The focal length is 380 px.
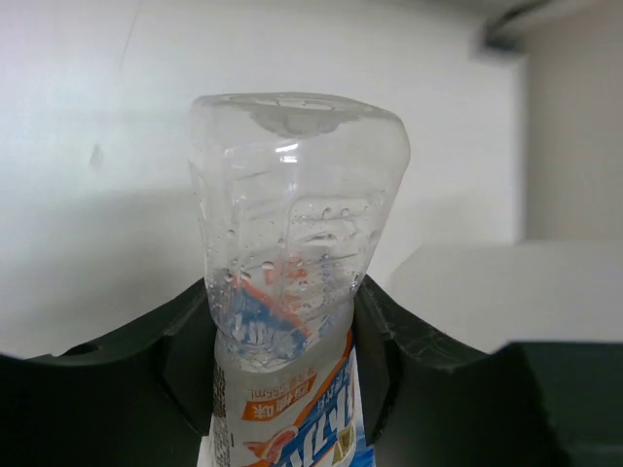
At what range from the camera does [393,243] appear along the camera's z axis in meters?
0.434

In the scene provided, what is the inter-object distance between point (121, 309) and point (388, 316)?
0.796ft

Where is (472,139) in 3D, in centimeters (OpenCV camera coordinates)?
(22.2, -12.9, 50.2)

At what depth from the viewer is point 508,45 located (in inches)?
20.88

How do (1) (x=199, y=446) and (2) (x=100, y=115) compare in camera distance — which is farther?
(2) (x=100, y=115)

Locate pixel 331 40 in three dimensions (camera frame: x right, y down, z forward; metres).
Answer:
(0.026, -0.187, 0.361)

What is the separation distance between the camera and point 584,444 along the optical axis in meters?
0.028

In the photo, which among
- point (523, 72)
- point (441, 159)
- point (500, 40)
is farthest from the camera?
point (523, 72)

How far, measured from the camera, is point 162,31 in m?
0.278

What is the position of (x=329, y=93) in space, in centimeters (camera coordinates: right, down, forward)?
(2.4, -13.8, 36.6)

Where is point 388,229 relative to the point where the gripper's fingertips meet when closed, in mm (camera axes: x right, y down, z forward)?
(100, -26, 278)

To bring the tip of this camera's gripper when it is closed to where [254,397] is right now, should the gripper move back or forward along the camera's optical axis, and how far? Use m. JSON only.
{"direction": "back", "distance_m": 0.040}

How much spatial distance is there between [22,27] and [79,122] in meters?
0.060

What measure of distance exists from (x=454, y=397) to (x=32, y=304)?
28.3cm

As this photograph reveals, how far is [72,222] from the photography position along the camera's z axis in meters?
0.257

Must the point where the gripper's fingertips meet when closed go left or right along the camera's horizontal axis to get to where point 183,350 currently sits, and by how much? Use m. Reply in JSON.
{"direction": "left", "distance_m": 0.022}

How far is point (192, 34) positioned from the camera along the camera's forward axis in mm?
290

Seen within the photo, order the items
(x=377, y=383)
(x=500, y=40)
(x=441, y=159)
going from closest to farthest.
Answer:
(x=377, y=383) < (x=441, y=159) < (x=500, y=40)

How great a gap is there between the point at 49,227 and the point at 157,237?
70mm

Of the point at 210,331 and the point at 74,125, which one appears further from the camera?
the point at 74,125

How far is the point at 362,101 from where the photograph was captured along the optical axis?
0.389 m

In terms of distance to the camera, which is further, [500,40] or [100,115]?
[500,40]

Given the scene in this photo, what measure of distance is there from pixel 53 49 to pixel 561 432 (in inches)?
12.23

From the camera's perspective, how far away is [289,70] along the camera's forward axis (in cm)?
34.0

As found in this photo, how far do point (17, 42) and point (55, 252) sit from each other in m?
0.132

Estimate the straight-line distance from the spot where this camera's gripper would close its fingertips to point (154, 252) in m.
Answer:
0.177

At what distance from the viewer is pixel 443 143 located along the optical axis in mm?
468
